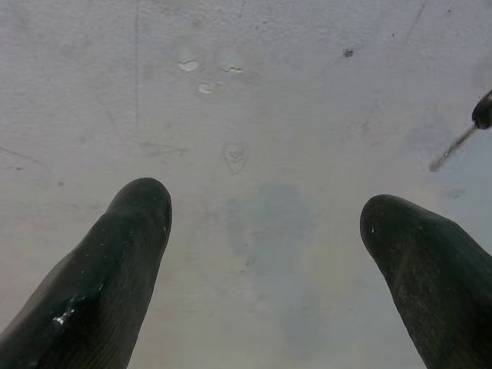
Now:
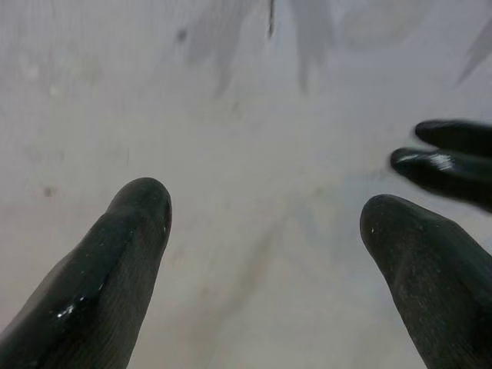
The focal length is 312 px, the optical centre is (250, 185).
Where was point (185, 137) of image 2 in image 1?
[321, 148]
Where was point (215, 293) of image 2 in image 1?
[280, 299]
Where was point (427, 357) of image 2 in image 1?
on the gripper
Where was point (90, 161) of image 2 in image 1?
[220, 162]
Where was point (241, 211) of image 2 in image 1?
[338, 219]
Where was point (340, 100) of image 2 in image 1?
[457, 129]
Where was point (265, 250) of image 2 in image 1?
[342, 258]
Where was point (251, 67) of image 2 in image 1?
[403, 92]
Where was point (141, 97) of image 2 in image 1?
[300, 105]
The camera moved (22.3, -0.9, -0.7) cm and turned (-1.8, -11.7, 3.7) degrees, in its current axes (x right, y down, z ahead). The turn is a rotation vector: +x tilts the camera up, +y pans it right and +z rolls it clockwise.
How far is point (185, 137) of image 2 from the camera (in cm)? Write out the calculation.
In image 1: (321, 148)
Lens distortion: small
Corrected for the turn = (321, 148) rotated by (1.8, 11.7, -3.7) degrees = (390, 128)
Shift in x = 390 - 185 = 205 px
Pixels from centre = 390 - 250 = 140 px
Depth = (focal length * move right - pixels from centre * move ahead) / shift = (312 * 22.3 - 140 * (-0.7)) / 205 = (6957.6 - (-98)) / 205 = 7055.6 / 205 = 34.4 cm
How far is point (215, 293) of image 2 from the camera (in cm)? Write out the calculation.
In image 1: (280, 299)
Lens distortion: small
Corrected for the turn = (280, 299) rotated by (1.8, 11.7, -3.7) degrees = (353, 288)
Shift in x = 353 - 215 = 138 px
Pixels from centre = 353 - 250 = 103 px
Depth = (focal length * move right - pixels from centre * move ahead) / shift = (312 * 22.3 - 103 * (-0.7)) / 138 = (6957.6 - (-72.1)) / 138 = 7029.7 / 138 = 50.9 cm
